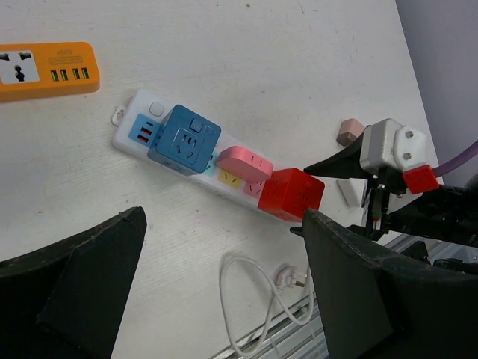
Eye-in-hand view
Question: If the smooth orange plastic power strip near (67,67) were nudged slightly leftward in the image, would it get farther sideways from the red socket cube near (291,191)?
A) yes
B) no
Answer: A

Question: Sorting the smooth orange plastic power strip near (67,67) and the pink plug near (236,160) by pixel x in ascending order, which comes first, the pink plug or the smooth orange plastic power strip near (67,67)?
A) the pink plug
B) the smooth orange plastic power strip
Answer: B

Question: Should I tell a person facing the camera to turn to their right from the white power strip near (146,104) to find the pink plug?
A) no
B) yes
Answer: A

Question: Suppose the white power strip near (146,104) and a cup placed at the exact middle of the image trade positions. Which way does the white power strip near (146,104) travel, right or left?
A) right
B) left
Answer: A

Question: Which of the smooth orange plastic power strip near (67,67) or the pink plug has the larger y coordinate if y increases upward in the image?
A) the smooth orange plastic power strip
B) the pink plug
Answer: A

